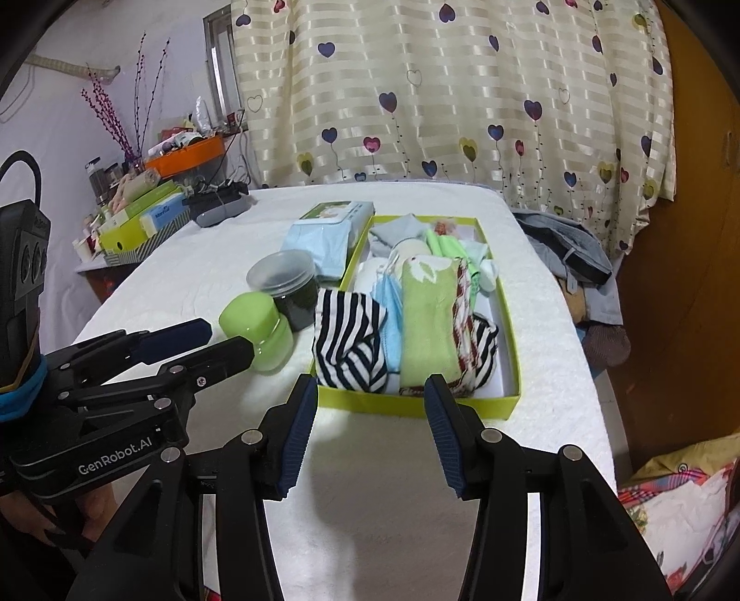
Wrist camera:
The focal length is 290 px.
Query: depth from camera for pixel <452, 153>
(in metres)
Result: 0.698 metres
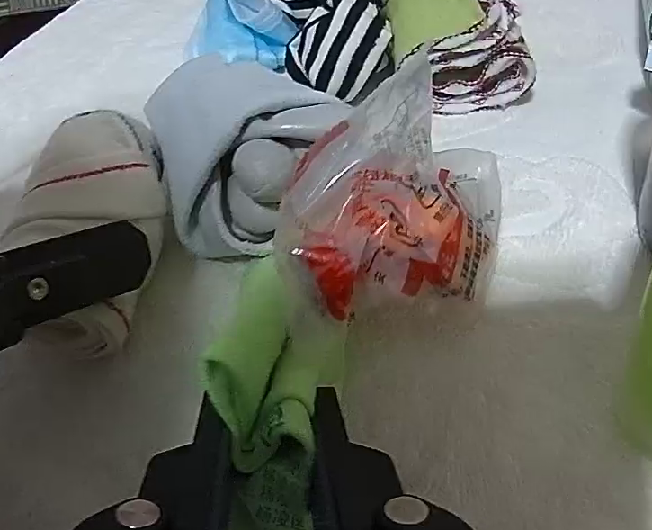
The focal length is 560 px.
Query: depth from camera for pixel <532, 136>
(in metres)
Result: 0.193 metres
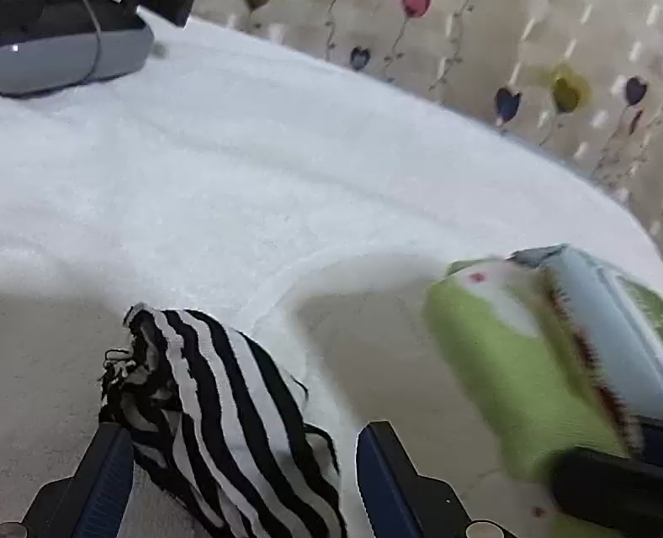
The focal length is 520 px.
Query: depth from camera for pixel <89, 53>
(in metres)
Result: 0.263 metres
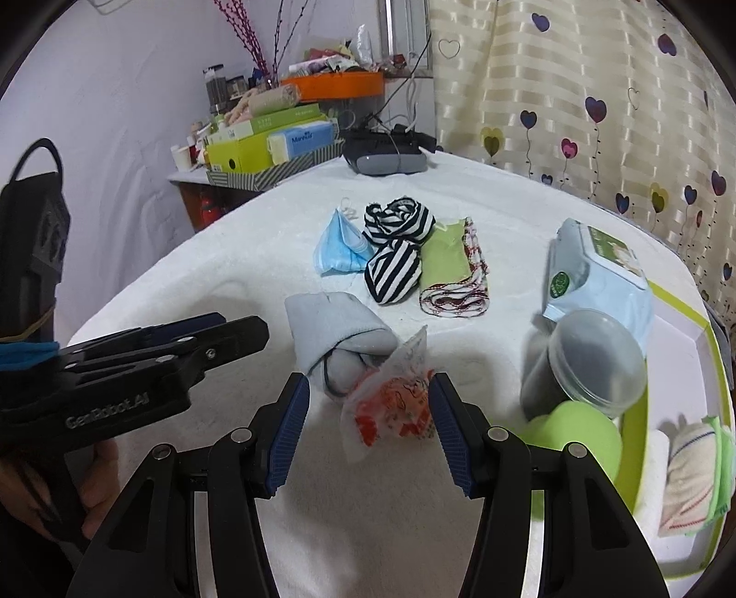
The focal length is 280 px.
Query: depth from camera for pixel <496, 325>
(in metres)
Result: 0.207 metres
